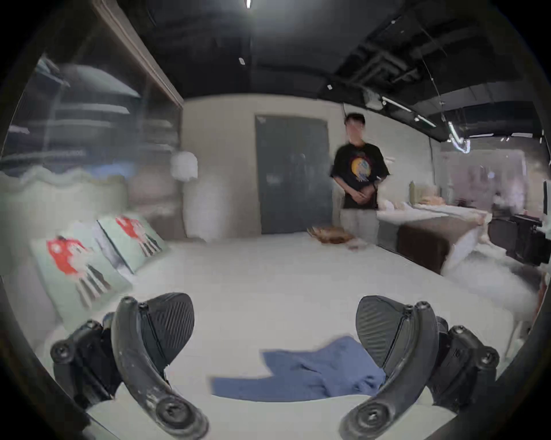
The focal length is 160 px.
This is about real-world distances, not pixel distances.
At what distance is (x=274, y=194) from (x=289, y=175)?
0.449 metres

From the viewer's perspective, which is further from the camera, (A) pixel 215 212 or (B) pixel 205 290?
(A) pixel 215 212

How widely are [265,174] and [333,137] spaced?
5.227 ft

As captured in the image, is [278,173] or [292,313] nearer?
[292,313]

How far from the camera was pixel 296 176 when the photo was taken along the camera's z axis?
2.904 metres

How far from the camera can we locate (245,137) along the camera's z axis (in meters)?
2.631

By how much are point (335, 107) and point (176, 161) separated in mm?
3189

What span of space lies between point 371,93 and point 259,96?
8.655ft

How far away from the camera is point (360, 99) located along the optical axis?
9.257 ft

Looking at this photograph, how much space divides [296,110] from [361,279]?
10.331ft

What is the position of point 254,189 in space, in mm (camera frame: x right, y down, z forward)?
(-381, -534, 2799)

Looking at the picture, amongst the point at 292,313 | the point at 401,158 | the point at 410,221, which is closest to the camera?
the point at 292,313

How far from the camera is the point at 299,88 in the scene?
7.655 feet

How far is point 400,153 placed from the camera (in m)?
3.190

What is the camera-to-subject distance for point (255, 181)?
9.122ft

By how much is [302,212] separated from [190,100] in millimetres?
3159

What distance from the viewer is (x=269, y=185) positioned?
2.849 m

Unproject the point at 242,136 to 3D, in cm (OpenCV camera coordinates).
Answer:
(-58.6, -148.1, 262.0)

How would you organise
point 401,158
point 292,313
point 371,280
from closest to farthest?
point 292,313 → point 371,280 → point 401,158

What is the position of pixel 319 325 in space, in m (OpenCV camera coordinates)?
(0.121, 0.297, 0.386)

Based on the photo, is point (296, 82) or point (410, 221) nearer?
point (410, 221)

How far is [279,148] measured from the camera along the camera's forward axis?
277.0 cm

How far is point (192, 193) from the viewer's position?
2.603 m
